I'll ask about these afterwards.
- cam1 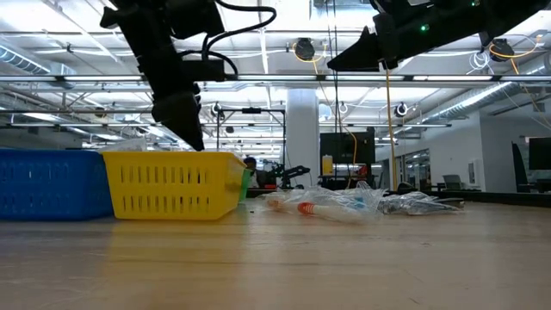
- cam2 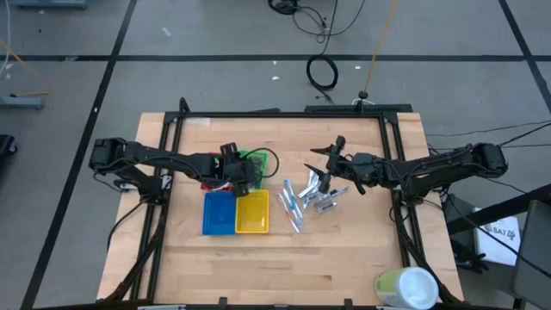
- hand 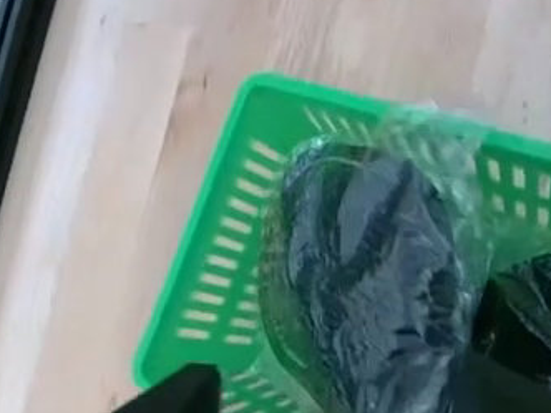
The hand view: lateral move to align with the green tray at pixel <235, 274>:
3.0 cm to the left
